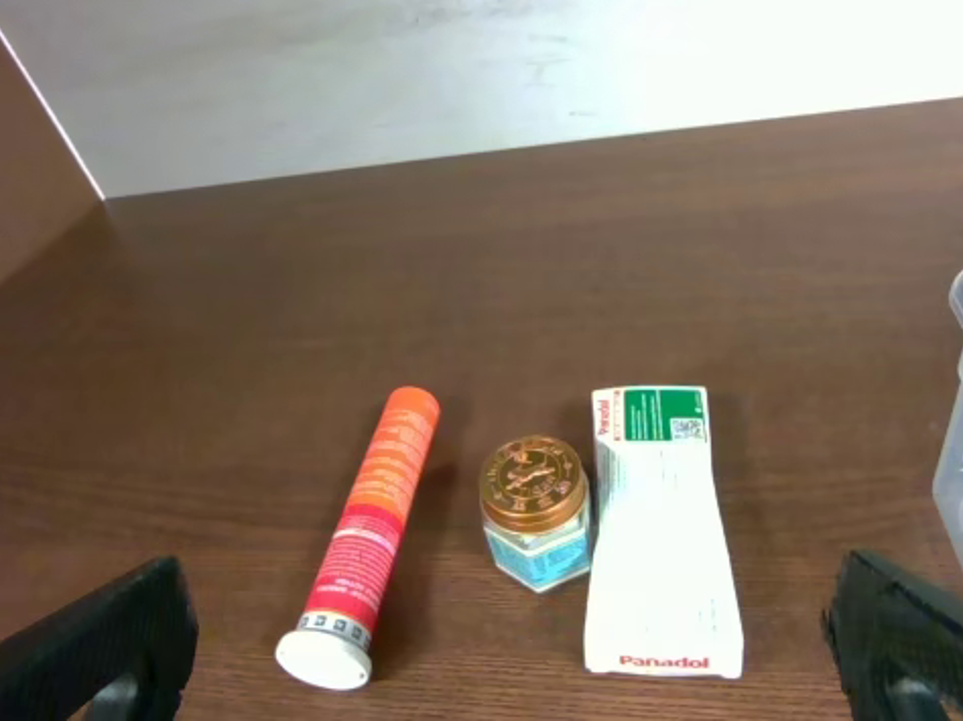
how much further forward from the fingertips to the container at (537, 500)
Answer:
11.9 centimetres
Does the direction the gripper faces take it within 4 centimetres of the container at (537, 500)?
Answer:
nope
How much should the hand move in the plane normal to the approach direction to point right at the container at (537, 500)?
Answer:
right: 0.8 centimetres / down: 7.8 centimetres
